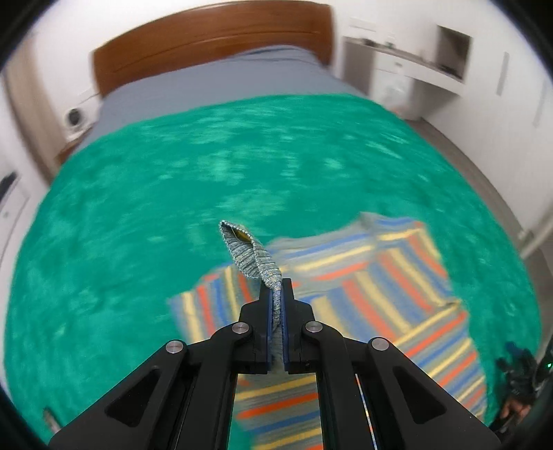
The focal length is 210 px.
depth order the spot at pixel <176, 201> vs the spot at pixel <129, 285> - farther: The spot at pixel <176, 201>.
spatial distance the spot at pixel <419, 112> to the sweater @ <380, 294>: 102 inches.
the spot at pixel <348, 303> camera range: 11 inches.
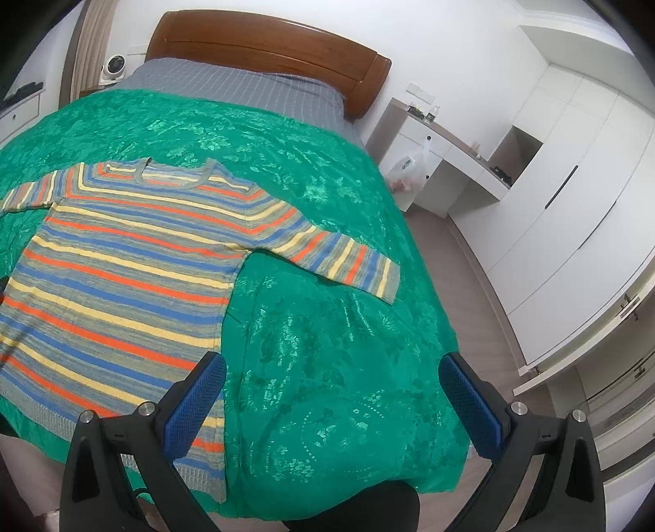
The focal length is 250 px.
depth order the spot at pixel <253, 438> vs the striped sweater @ <123, 262> - farther: The striped sweater @ <123, 262>.
spatial distance the green bedspread @ <328, 348> to the striped sweater @ <123, 262>: 11 inches.
the green bedspread @ <328, 348> camera range: 12 inches.
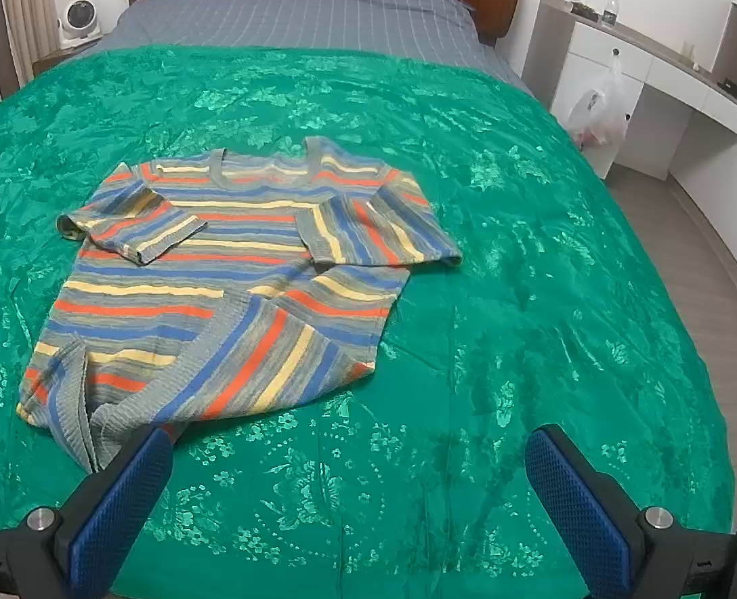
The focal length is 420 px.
depth order the desk @ <653, 66> vs the spot at pixel <99, 31> - farther: The spot at pixel <99, 31>.
spatial distance the desk @ <653, 66> to the plastic bag @ <602, 106>: 13 inches.
the plastic bag @ <602, 106> camera range: 53 inches.
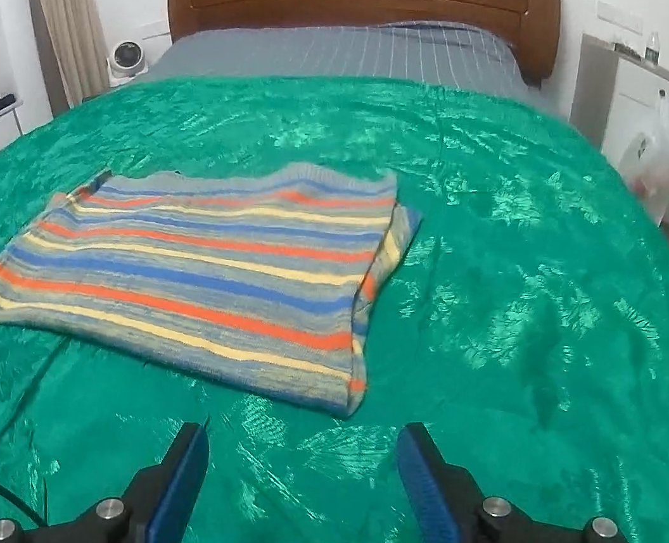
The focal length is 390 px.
depth order the spot at pixel <592, 280> vs the spot at pixel <632, 369> - farther: The spot at pixel <592, 280>.
spatial distance the spot at pixel <632, 369> to the spot at pixel <218, 337>: 12 inches.
the spot at pixel <268, 319> camera range: 10 inches.
